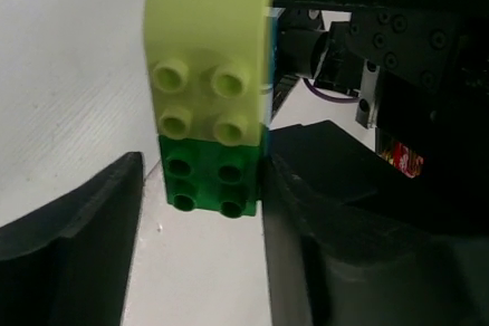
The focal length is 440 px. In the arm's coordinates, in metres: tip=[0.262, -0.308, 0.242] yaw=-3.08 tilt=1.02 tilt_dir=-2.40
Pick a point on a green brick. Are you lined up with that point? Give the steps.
Green brick: pixel (210, 178)
Where the gripper would land if lowered straight down: (198, 162)
Gap right in the picture ≈ -0.008 m (measured parallel to the ground, though from here the point appears right of the landing spot)
Gap up in the picture ≈ 0.001 m
Picture right, in the arm's axes = (cos(yaw), sin(yaw)) = (cos(-3.08), sin(-3.08)) = (-0.998, -0.062)
Picture up, in the arm's axes = (-sin(yaw), cos(yaw)) = (0.062, -0.998)
Move = gap right × picture right + gap up × picture up = -0.008 × (-0.998, -0.062) + 0.001 × (0.062, -0.998) = (0.008, -0.001) m
New position = tip + move = (0.262, -0.308) + (0.008, -0.001) = (0.270, -0.309) m
Distance to move = √(0.008² + (-0.001)²) = 0.008 m
Lined up (within 0.02 m)? 0.008 < 0.02, so yes
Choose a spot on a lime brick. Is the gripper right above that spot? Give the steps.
Lime brick: pixel (208, 50)
Where the gripper would land if lowered straight down: (198, 162)
Gap right in the picture ≈ -0.017 m (measured parallel to the ground, though from here the point appears right of the landing spot)
Gap up in the picture ≈ 0.043 m
Picture right, in the arm's axes = (cos(yaw), sin(yaw)) = (cos(-3.08), sin(-3.08)) = (-0.998, -0.062)
Picture up, in the arm's axes = (-sin(yaw), cos(yaw)) = (0.062, -0.998)
Move = gap right × picture right + gap up × picture up = -0.017 × (-0.998, -0.062) + 0.043 × (0.062, -0.998) = (0.020, -0.042) m
New position = tip + move = (0.262, -0.308) + (0.020, -0.042) = (0.282, -0.350) m
Distance to move = √(0.020² + (-0.042)²) = 0.047 m
Lined up (within 0.02 m)? 0.047 ≥ 0.02, so no
